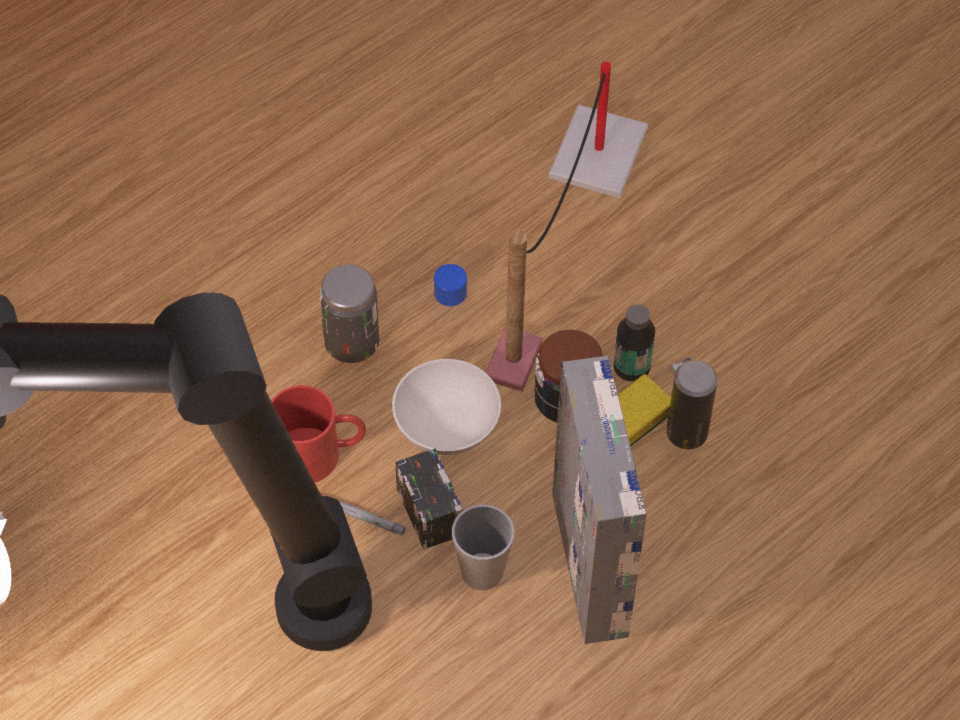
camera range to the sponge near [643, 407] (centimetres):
276
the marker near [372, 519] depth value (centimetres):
269
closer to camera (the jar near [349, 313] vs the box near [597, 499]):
box
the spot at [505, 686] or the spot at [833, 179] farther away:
spot at [833, 179]
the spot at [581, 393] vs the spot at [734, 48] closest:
spot at [581, 393]
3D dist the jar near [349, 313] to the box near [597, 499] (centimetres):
51
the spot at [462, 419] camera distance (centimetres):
278
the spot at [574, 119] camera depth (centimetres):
304
